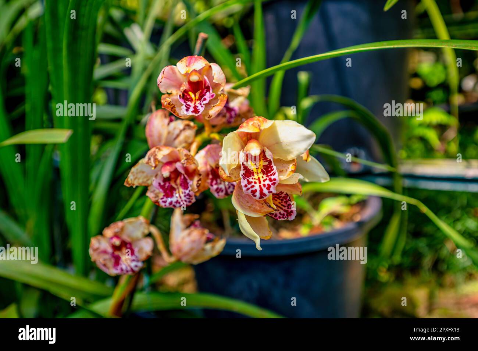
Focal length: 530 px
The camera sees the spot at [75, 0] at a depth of 587 mm.
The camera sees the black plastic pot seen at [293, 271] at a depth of 819 mm.
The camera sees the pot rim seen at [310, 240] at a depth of 794 mm.
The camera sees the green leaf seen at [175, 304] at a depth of 720 mm.
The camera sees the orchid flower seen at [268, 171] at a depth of 519 mm.
